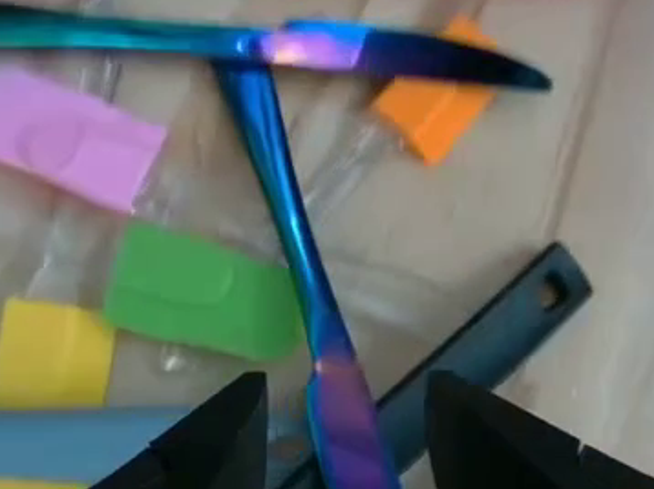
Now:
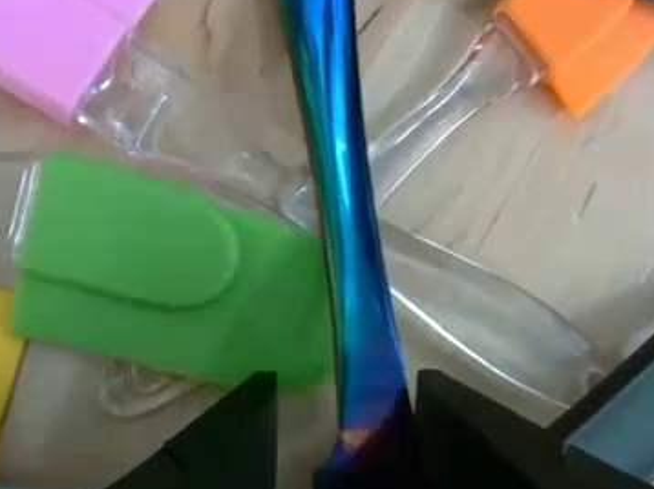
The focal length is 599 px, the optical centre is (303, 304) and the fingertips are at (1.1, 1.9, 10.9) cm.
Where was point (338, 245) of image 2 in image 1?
[296, 253]
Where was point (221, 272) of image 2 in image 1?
[224, 283]
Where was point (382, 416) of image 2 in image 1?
[337, 352]
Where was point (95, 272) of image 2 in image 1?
[153, 286]
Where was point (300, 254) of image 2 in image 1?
[268, 270]
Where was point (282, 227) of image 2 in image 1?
[257, 255]
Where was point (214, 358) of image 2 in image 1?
[224, 335]
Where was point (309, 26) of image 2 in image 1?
[256, 133]
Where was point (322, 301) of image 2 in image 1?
[285, 293]
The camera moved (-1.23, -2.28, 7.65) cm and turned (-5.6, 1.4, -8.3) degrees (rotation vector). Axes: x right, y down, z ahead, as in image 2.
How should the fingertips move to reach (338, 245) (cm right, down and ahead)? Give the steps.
In image 1: (296, 253)
Lens distortion: small
With the camera's turn undone = (296, 253) rotated by (5.6, -1.4, 8.3) degrees = (293, 192)
Parallax in y = 192 - 245 = -53 px
Pixels from centre = 192 - 304 = -112 px
Depth = (focal length * move down - pixels from centre * move ahead) / parallax = (599 * (-2.28) - (-112) * 7.65) / (-53) = (-1365.72 - (-856.8)) / (-53) = -508.92 / (-53) = 9.6 cm
Right of the camera = (x - centre x) * depth / focal length = (338 - 303) * 9.6 / 599 = 0.6 cm
Down from the camera = (y - centre y) * depth / focal length = (245 - 304) * 9.6 / 599 = -0.9 cm
From the fingertips = (right, down, depth) - fingertips = (0.6, -0.9, 9.6) - (1.1, 1.9, 10.9) = (-0.5, -2.8, -1.3) cm
Between the fingers? no
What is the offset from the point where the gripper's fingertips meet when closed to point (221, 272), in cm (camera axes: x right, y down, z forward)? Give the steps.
In image 1: (224, 283)
Lens distortion: small
With the camera's turn undone = (224, 283) rotated by (5.6, -1.4, 8.3) degrees = (216, 212)
Parallax in y = 212 - 272 = -60 px
Pixels from centre = 212 - 304 = -92 px
Depth = (focal length * move down - pixels from centre * move ahead) / parallax = (599 * (-2.28) - (-92) * 7.65) / (-60) = (-1365.72 - (-703.8)) / (-60) = -661.92 / (-60) = 11.0 cm
Right of the camera = (x - centre x) * depth / focal length = (221 - 303) * 11.0 / 599 = -1.5 cm
Down from the camera = (y - centre y) * depth / focal length = (272 - 304) * 11.0 / 599 = -0.6 cm
From the fingertips = (right, down, depth) - fingertips = (-1.5, -0.6, 11.0) - (1.1, 1.9, 10.9) = (-2.6, -2.5, 0.1) cm
Between the fingers? no
